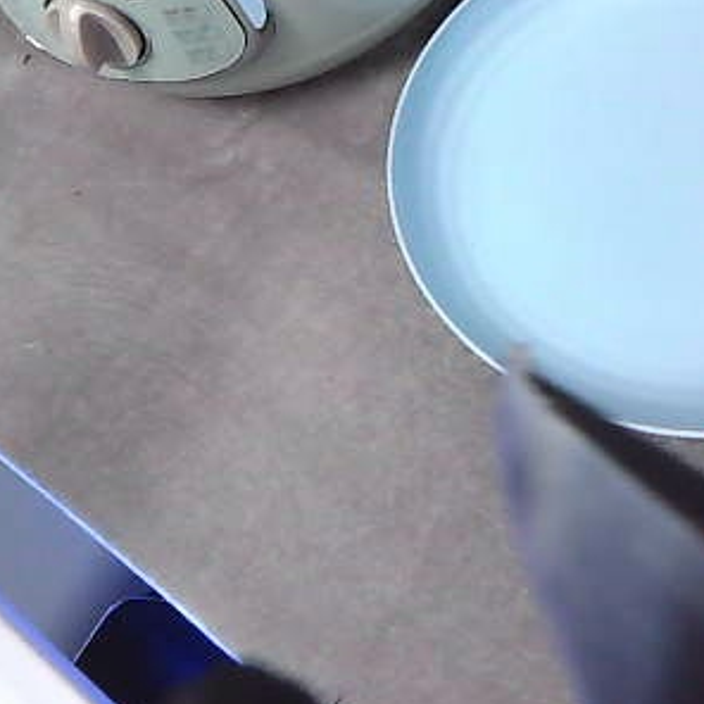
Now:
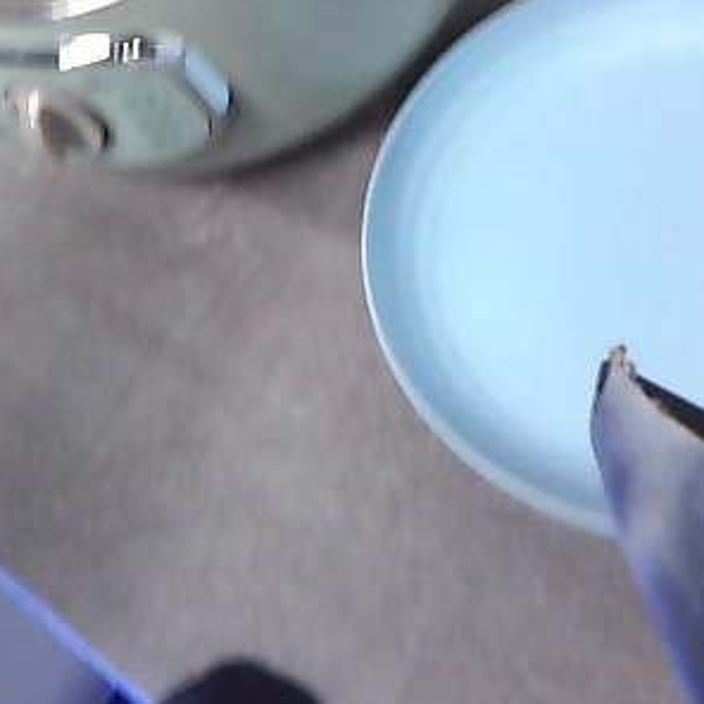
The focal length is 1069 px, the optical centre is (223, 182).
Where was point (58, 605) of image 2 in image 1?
[76, 503]
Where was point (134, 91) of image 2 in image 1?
[173, 0]
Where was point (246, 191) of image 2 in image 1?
[271, 117]
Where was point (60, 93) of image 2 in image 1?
[101, 0]
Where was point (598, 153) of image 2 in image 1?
[620, 85]
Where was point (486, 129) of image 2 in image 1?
[511, 60]
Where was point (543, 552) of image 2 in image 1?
hidden
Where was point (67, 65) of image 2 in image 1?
out of view
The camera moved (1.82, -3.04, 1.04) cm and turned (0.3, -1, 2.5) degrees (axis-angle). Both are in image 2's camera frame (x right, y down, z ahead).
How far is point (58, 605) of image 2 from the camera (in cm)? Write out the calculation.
Same point in image 1: (76, 503)
Lens distortion: small
With the camera's turn undone = (76, 503) rotated by (-0.3, 1, -2.5) degrees = (109, 514)
Disparity in y = 514 - 605 = -91 px
Pixels from centre = 514 - 182 = 332 px
Depth = (focal length * move down - pixels from centre * move ahead) / disparity = (1069 * (-3.04) - 332 * 1.04) / (-91) = (-3249.76 - 345.28) / (-91) = -3595.04 / (-91) = 39.5 cm
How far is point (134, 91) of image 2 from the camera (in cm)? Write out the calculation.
Same point in image 1: (173, 0)
Lens distortion: small
With the camera's turn undone = (173, 0) rotated by (-0.3, 1, -2.5) degrees = (184, 8)
Disparity in y = 8 - 91 = -83 px
Pixels from centre = 8 - 182 = -174 px
Depth = (focal length * move down - pixels from centre * move ahead) / disparity = (1069 * (-3.04) - (-174) * 1.04) / (-83) = (-3249.76 - (-180.96)) / (-83) = -3068.8 / (-83) = 37.0 cm
